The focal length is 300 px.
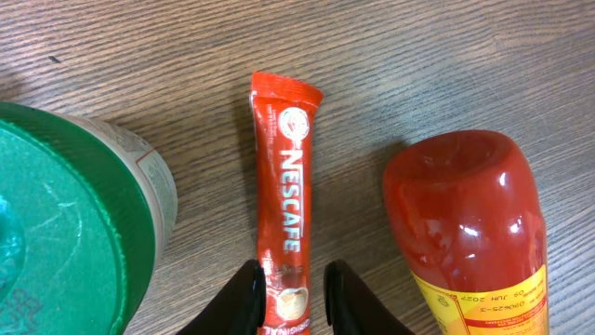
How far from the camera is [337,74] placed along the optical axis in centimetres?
15.3

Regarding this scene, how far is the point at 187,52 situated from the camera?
134mm

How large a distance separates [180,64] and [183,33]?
0.014 metres

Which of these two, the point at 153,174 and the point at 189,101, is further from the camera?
the point at 189,101

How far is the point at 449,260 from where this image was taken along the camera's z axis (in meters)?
0.119

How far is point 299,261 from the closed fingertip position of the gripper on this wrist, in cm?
4.6

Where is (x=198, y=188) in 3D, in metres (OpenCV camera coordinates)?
(-0.046, 0.009, 0.140)

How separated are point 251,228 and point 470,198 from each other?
0.096 m

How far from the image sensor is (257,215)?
5.85 inches

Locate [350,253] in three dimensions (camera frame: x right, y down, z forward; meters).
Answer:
(0.028, 0.046, 0.164)

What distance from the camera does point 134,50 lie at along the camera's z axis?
0.129 meters

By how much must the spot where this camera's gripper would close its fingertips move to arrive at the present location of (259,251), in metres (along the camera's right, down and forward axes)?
(-0.017, 0.006, 0.047)

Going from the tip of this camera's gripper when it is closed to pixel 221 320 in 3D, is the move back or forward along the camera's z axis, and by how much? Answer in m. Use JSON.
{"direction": "back", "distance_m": 0.036}

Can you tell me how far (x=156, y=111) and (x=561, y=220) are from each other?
0.853 feet

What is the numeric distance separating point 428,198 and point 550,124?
0.475ft

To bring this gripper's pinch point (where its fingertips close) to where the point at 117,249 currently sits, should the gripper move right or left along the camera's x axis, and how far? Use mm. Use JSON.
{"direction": "left", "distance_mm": 34}

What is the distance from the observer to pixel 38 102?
0.121m

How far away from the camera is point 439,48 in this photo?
16.8 cm

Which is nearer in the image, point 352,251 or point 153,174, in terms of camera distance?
point 153,174

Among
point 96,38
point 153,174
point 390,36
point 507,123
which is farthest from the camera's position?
point 507,123

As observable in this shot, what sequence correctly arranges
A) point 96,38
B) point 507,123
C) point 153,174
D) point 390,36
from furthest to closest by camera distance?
point 507,123 → point 390,36 → point 96,38 → point 153,174

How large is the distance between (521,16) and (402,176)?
0.141 meters

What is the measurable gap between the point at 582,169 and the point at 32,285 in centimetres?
28.8

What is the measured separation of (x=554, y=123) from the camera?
195mm

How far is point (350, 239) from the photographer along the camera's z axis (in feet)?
0.535

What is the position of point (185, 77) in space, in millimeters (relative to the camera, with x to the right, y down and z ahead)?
(-51, -41, 135)

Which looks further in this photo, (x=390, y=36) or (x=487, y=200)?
(x=390, y=36)
